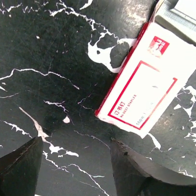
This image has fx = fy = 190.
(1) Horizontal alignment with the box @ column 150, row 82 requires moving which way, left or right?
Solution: That's right.
